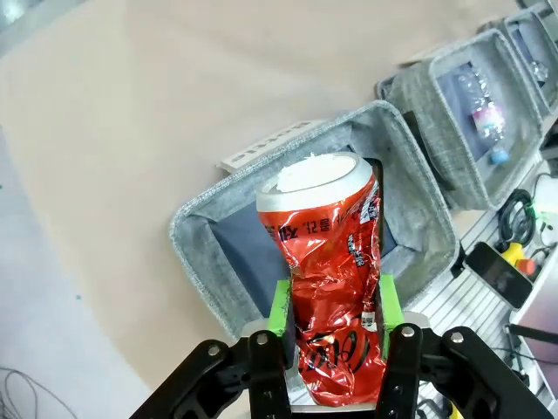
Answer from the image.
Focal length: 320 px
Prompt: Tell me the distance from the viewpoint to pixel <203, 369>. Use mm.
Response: ~97 millimeters

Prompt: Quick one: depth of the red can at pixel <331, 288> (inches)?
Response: ~5.3 inches

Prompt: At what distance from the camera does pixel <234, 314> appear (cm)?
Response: ~31.6 centimeters

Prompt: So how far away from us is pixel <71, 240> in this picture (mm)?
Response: ~314 millimeters

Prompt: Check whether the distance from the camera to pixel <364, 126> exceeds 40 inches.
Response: no

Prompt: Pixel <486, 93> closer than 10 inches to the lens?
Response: no

